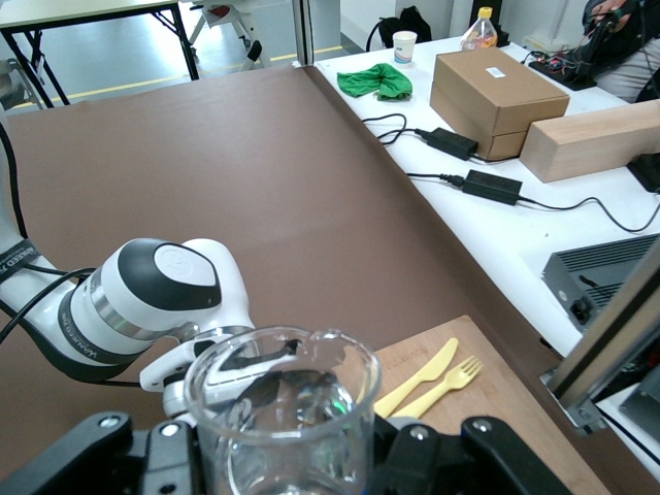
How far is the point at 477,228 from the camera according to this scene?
29.10 inches

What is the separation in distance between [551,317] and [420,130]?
536mm

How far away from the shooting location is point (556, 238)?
71.5 cm

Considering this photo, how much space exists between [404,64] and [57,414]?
1.22m

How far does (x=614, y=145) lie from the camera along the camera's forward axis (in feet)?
2.62

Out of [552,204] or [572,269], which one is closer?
[572,269]

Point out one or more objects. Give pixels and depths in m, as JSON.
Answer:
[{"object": "cup", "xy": [283, 406], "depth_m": 0.143}]

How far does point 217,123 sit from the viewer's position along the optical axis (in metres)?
1.03

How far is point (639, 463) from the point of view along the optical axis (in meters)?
0.46

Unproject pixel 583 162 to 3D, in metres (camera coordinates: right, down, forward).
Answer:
(0.512, -0.178, 0.810)

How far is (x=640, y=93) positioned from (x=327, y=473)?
132.6 cm

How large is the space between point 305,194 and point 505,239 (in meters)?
0.39

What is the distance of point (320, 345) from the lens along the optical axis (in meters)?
0.16

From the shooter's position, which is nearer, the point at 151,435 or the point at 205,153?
the point at 151,435

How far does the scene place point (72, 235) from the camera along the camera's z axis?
0.76 meters

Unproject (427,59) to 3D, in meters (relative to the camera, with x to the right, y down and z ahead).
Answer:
(0.304, -0.611, 1.273)

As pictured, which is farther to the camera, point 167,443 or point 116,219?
point 116,219

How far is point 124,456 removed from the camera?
100 mm
